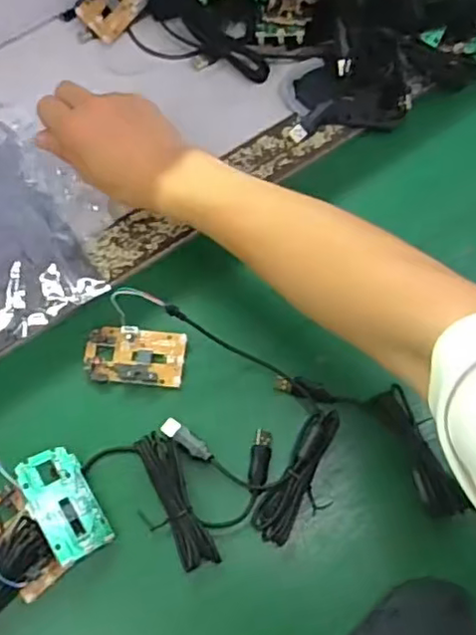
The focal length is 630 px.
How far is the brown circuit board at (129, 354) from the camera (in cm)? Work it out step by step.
Edges: (83, 352), (185, 361)
Physical size ≈ 8.0 cm
Apparent size = √((185 - 83)² + (361 - 352)²) = 102 px
Depth = focal length · physical size / apparent size = 630 · 8.0 / 102 = 49.4 cm
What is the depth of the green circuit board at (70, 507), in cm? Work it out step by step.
Edges: (36, 454), (86, 557)
Physical size ≈ 8.0 cm
Apparent size = √((86 - 36)² + (557 - 454)²) = 114 px
Depth = focal length · physical size / apparent size = 630 · 8.0 / 114 = 44.2 cm
